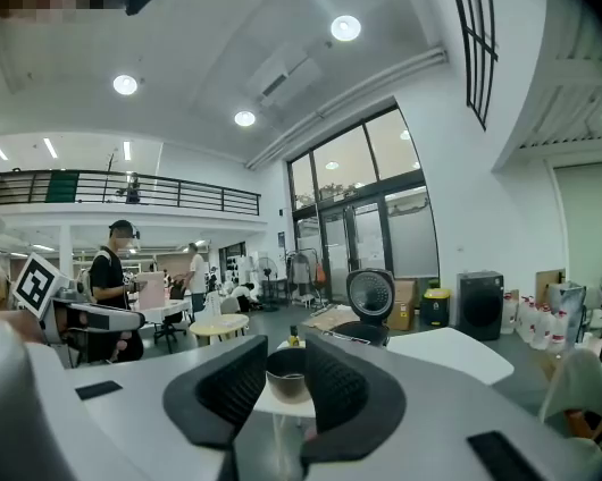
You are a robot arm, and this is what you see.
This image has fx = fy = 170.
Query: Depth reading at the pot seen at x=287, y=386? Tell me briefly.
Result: 0.48 m, roughly.
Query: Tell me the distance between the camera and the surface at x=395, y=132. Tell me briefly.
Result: 3.17 m or so.
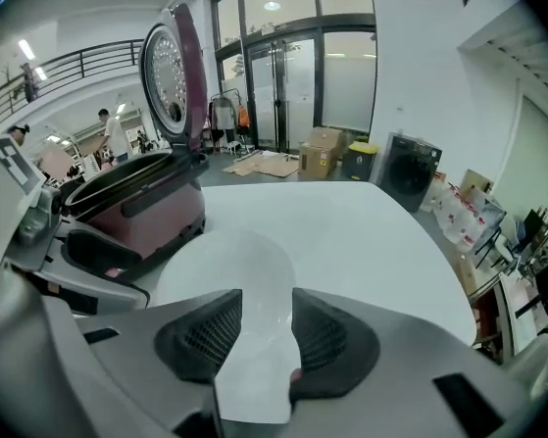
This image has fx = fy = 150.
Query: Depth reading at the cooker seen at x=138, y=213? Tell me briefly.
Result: 0.17 m, roughly.
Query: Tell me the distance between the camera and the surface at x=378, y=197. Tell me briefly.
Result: 0.44 m or so.
